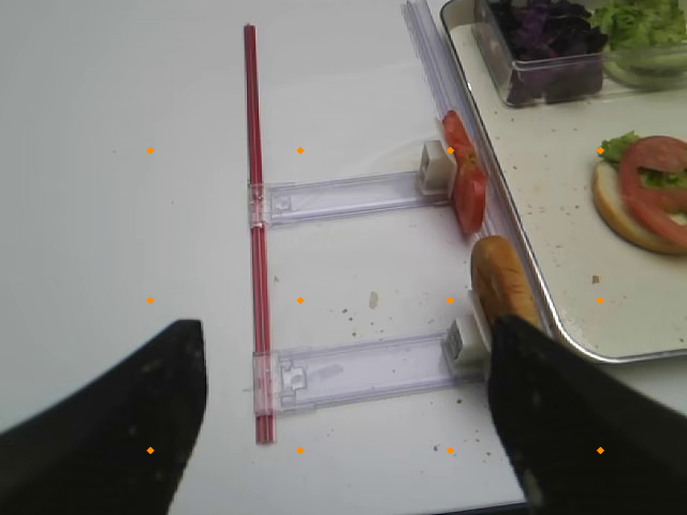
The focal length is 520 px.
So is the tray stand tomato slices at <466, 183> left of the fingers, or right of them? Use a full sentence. Horizontally, the tray stand tomato slices at <466, 183> is offset from the gripper to the right.
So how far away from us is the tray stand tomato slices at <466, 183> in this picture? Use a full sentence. The range from the camera to the tray stand tomato slices at <466, 183> is 35.8cm.
